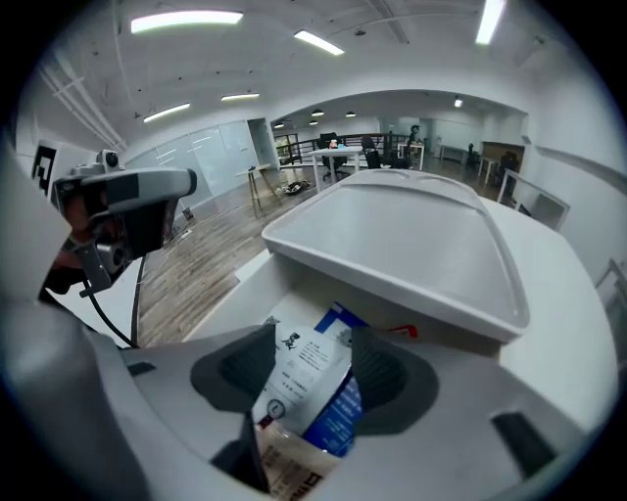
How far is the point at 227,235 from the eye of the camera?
1.99 metres

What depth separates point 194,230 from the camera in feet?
8.02

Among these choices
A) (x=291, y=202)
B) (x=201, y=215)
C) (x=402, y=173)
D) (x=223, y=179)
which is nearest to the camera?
(x=402, y=173)

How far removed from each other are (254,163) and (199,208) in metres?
2.59

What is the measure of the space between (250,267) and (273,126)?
21.826 ft

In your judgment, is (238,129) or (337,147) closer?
(337,147)

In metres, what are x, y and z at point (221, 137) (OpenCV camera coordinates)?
(-3.075, -3.832, 3.671)

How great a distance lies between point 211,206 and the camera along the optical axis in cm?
342.2

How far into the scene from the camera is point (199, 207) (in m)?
3.70

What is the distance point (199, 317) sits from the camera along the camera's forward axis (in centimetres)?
102.3

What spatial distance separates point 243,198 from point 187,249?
1915 mm

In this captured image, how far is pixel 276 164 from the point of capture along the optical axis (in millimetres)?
5198

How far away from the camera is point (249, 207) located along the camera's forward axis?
8.827 feet

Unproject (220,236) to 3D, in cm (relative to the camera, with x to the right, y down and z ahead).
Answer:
(-142.2, -25.3, 201.4)

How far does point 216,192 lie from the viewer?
420.8 cm

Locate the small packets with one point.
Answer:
(305, 377)

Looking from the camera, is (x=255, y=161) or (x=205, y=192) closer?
(x=205, y=192)

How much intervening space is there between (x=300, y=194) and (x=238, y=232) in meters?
1.38
